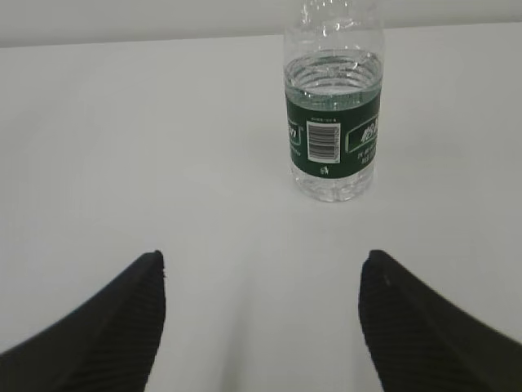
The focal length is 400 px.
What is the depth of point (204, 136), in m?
0.36
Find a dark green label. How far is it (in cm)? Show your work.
Location: (332, 143)
Edge pixels: (289, 138), (376, 135)
Size in the image = sqrt((376 - 289)^2 + (138 - 135)^2) = 87 px
Actual size: about 5.6 cm
Distance from the camera = focal length * actual size / size in the image = 400 * 5.6 / 87 = 25.7 cm
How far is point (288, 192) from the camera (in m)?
0.30
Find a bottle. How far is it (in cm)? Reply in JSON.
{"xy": [334, 37], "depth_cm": 21.5}
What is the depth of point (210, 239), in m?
0.27
